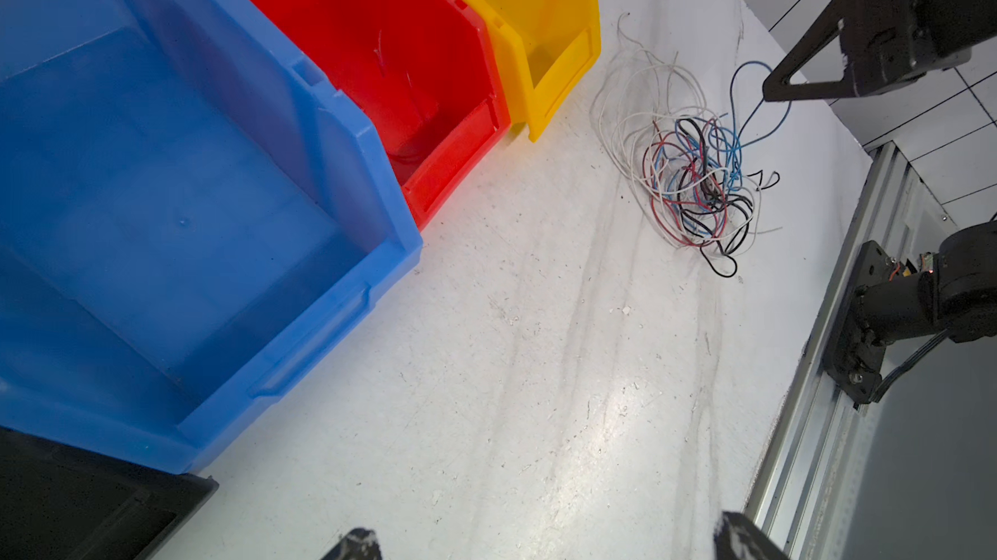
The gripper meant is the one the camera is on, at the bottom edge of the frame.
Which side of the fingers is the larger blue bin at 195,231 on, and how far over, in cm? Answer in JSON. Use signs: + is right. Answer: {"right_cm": -19}
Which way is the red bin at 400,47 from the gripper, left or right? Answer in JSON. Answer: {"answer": "left"}
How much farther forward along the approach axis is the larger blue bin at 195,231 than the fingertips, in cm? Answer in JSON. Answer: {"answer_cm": 16}
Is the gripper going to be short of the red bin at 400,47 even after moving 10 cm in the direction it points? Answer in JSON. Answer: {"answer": true}
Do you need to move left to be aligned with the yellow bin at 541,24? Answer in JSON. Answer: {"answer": false}
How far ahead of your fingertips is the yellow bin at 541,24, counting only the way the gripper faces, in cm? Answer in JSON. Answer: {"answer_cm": 34}
